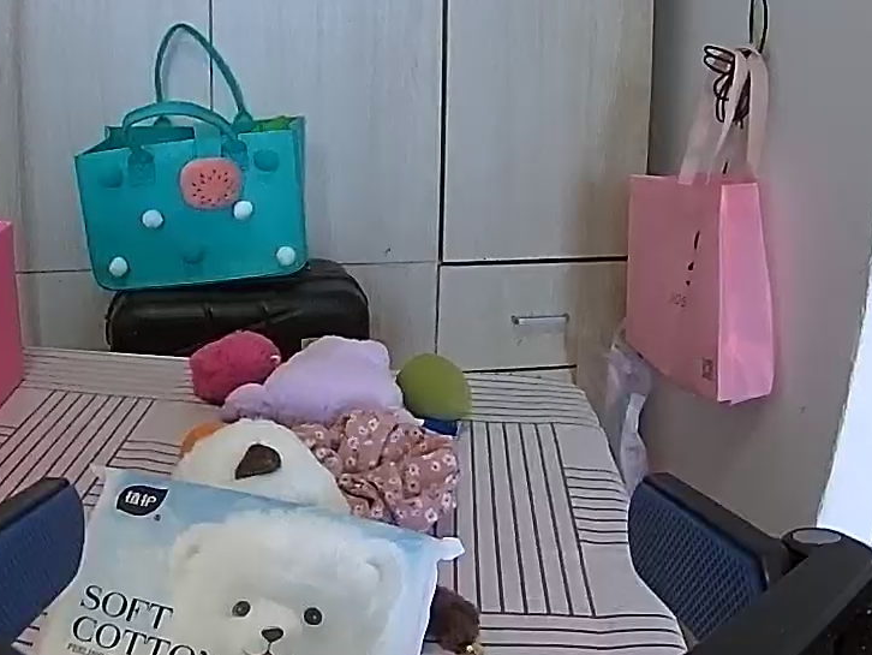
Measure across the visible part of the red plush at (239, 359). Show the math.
Actual size ≈ 5.8 cm
Opposite edges: (193, 385), (272, 342)
Size in pixels = √((272 − 193)² + (385 − 342)²) = 90 px
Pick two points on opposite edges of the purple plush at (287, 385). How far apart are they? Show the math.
Actual size ≈ 9.7 cm
Opposite edges: (227, 396), (391, 368)
Size in pixels = √((391 − 227)² + (396 − 368)²) = 166 px
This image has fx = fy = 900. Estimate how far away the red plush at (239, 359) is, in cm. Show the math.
Distance from the camera = focal length × actual size / size in pixels = 900 × 5.8 / 90 = 58.0 cm
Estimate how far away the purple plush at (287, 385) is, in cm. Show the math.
Distance from the camera = focal length × actual size / size in pixels = 900 × 9.7 / 166 = 52.6 cm
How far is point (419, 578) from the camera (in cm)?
30.2
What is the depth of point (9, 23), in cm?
123.5
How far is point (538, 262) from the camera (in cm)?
143.7
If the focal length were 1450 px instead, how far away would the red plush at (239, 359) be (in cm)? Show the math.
Distance from the camera = focal length × actual size / size in pixels = 1450 × 5.8 / 90 = 93.4 cm
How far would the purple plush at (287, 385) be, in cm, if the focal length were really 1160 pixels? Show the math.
Distance from the camera = focal length × actual size / size in pixels = 1160 × 9.7 / 166 = 67.8 cm
